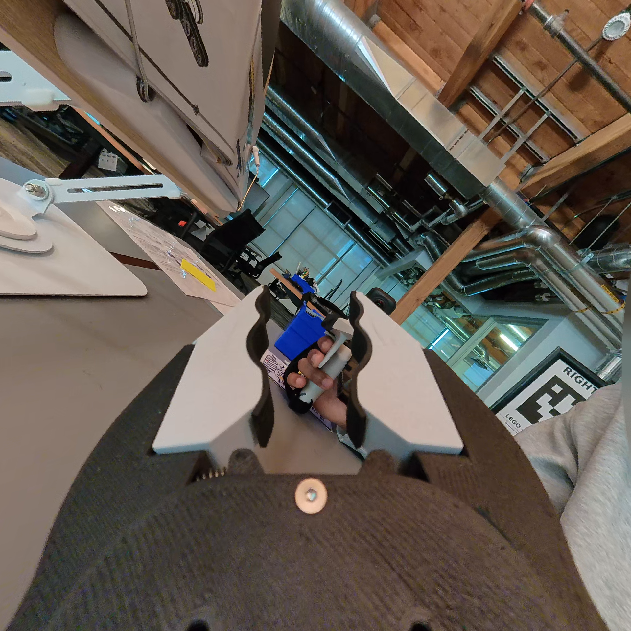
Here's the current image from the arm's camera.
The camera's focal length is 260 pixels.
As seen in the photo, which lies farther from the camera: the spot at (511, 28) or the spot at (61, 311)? The spot at (511, 28)
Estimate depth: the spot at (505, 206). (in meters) 2.51 m
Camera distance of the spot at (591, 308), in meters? 2.47 m
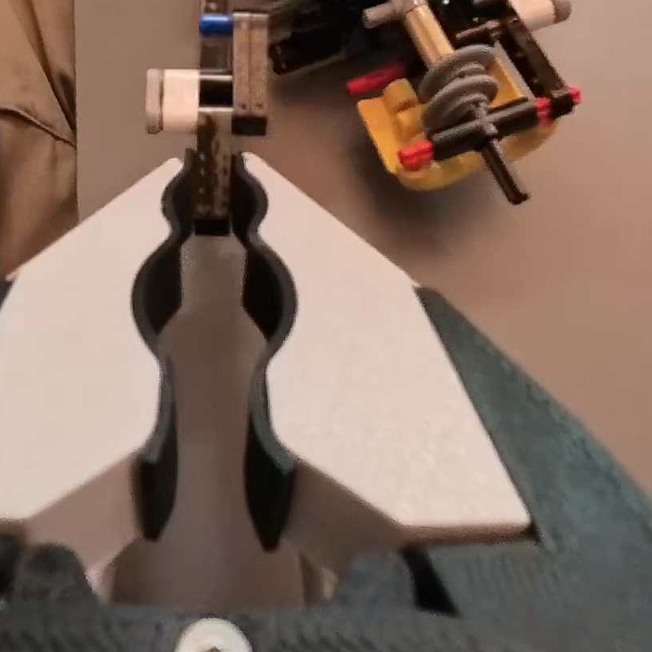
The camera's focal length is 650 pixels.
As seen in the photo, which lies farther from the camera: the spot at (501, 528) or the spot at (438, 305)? The spot at (438, 305)
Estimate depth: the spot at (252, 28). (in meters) 0.14 m
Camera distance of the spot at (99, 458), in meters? 0.07 m
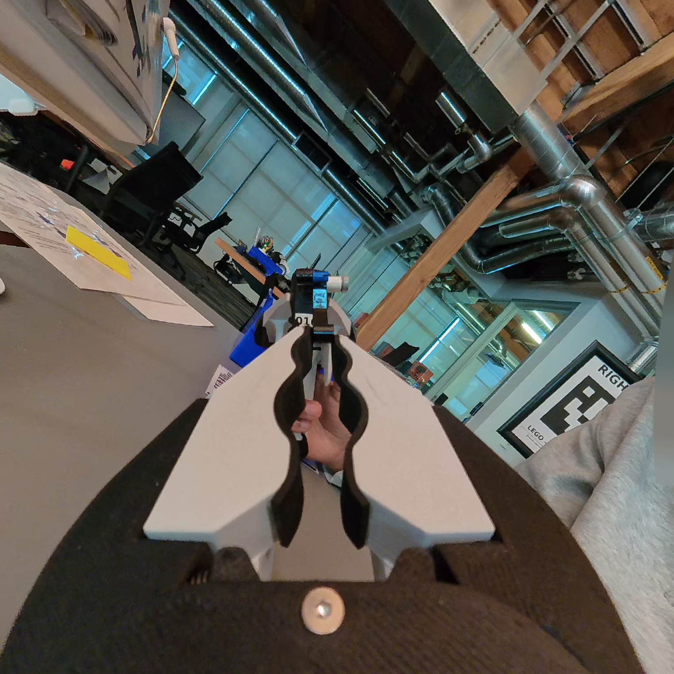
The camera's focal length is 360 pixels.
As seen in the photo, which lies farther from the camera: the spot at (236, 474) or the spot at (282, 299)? The spot at (282, 299)
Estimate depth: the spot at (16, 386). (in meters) 0.17 m
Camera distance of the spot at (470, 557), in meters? 0.06 m
